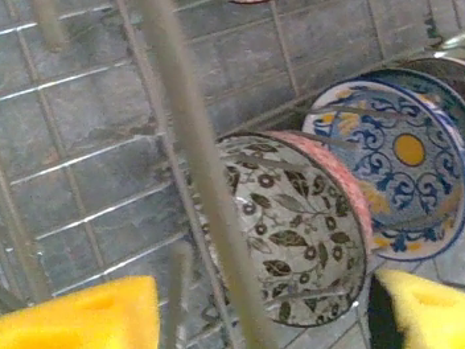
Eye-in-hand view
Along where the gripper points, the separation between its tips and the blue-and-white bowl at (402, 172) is 8.8 inches.
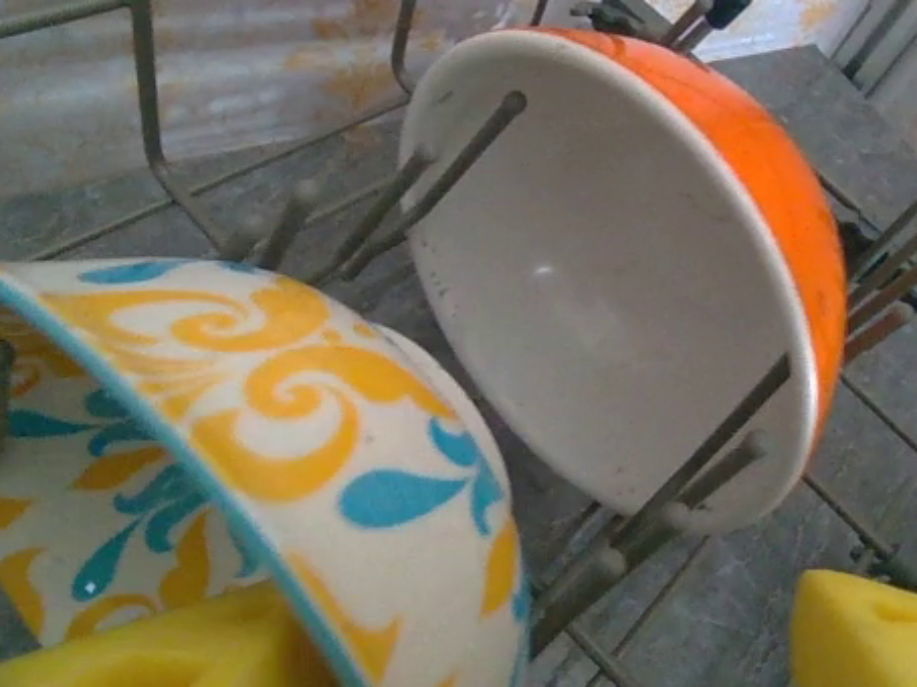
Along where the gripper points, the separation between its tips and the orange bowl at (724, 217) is 2.2 inches.
